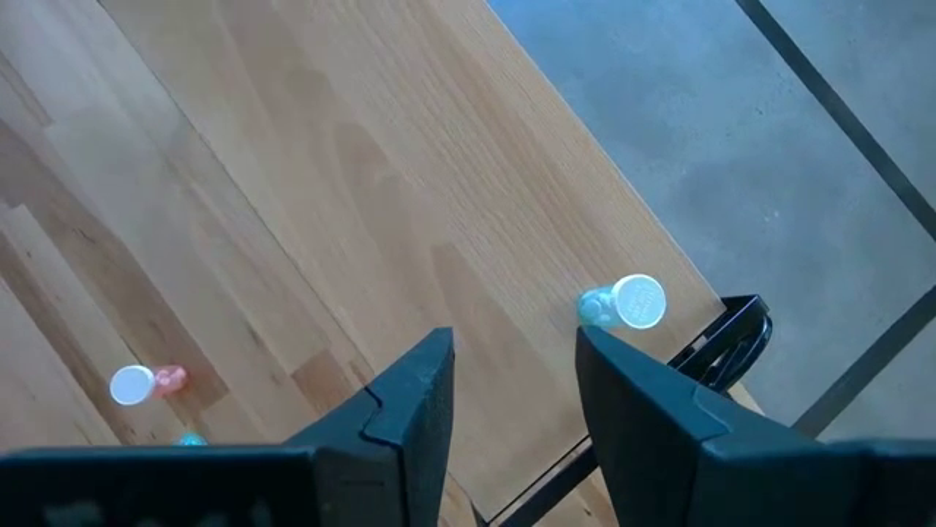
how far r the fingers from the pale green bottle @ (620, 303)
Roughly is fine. approx 13 cm
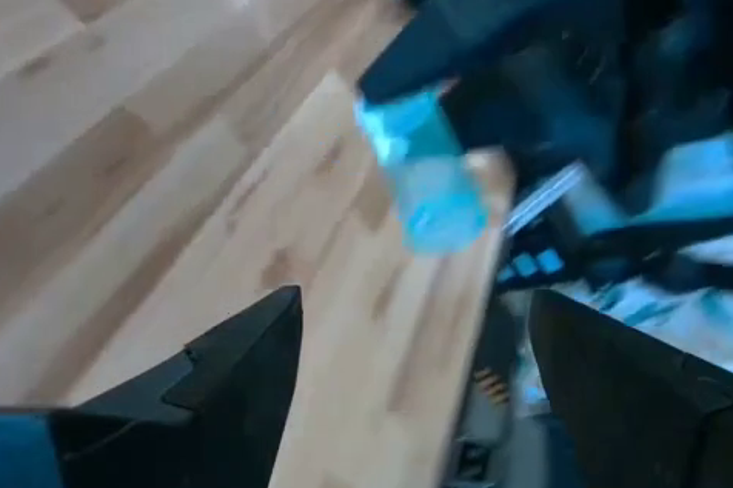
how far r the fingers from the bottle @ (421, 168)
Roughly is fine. approx 10 cm
